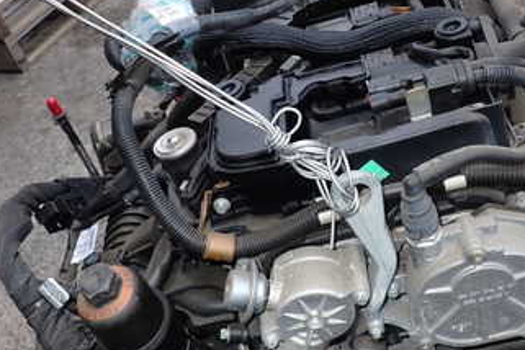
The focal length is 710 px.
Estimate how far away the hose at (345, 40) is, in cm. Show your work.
Endpoints: (199, 37), (460, 15)
Physical size ≈ 23.9 cm
Apparent size = √((460 - 199)² + (37 - 15)²) = 262 px
Depth = focal length · physical size / apparent size = 710 · 23.9 / 262 = 64.8 cm
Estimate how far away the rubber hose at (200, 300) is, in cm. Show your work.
Endpoints: (174, 290), (229, 313)
Physical size ≈ 5.0 cm
Apparent size = √((229 - 174)² + (313 - 290)²) = 60 px
Depth = focal length · physical size / apparent size = 710 · 5.0 / 60 = 59.2 cm
